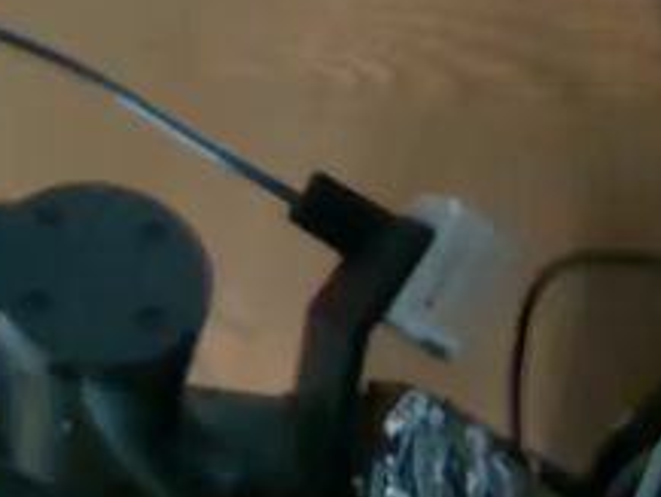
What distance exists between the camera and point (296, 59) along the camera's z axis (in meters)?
0.758

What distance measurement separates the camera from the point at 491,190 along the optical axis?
475 millimetres

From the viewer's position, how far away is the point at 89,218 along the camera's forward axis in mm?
244

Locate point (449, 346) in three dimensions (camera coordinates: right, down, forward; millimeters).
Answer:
(32, 27, 307)

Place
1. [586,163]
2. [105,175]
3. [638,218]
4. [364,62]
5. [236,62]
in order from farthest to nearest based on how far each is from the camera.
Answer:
[105,175] > [236,62] > [364,62] > [586,163] > [638,218]

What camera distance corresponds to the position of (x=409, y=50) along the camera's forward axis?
0.586 m

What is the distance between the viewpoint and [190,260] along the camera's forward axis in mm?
244

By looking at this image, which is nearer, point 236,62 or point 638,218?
point 638,218

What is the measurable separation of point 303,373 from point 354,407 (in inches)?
1.03

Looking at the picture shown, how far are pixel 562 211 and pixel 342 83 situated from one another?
0.879 ft

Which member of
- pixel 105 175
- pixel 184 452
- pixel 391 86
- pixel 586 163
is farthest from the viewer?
pixel 105 175

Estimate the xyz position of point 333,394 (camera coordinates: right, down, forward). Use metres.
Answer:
(-0.001, 0.043, 0.308)

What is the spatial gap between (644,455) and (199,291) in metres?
0.174

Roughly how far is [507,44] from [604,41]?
73 mm

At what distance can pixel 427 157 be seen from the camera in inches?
21.06

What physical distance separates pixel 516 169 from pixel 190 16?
66.6 cm

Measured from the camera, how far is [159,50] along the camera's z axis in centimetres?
104.6

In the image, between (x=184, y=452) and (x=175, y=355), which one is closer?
(x=175, y=355)

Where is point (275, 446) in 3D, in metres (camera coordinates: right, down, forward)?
(-0.017, 0.057, 0.298)

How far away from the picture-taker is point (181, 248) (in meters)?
0.246

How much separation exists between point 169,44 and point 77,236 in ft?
2.771

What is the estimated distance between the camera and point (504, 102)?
485 mm

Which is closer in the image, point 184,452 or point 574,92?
point 184,452
